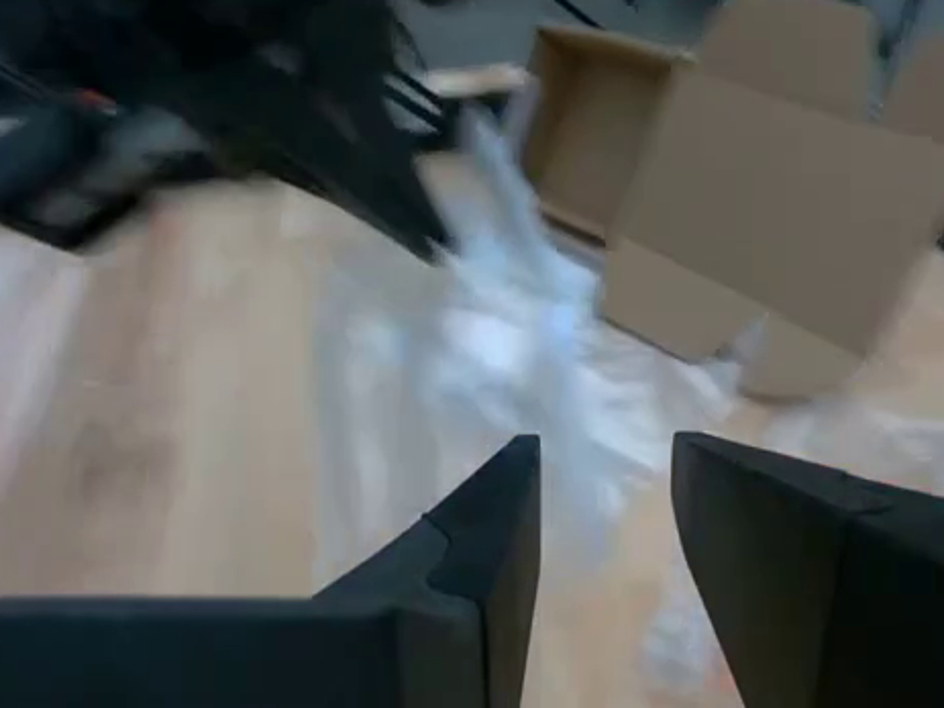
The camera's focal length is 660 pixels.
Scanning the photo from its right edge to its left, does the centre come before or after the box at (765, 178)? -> after
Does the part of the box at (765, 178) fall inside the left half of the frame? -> no
